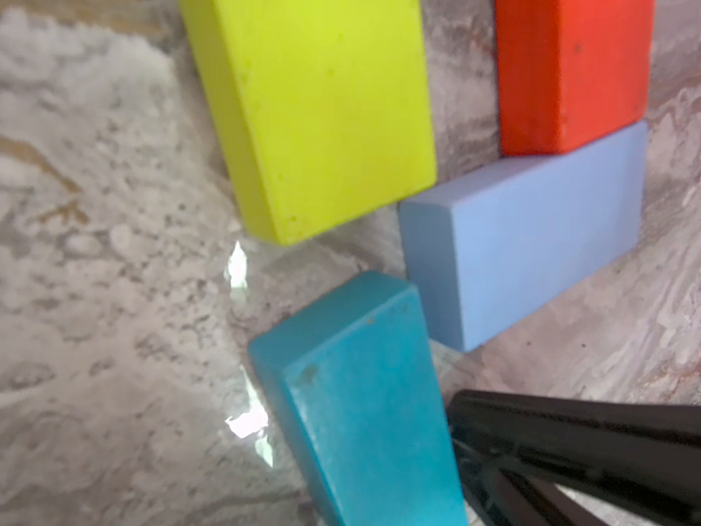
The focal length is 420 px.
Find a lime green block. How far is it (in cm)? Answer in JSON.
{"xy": [307, 40], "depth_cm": 5.2}
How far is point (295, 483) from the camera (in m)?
0.089
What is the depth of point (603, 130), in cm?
8.5
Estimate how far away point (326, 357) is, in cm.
6.6
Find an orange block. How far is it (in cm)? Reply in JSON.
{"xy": [574, 9], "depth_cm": 7.2}
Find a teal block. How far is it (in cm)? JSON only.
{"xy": [344, 361], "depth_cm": 6.8}
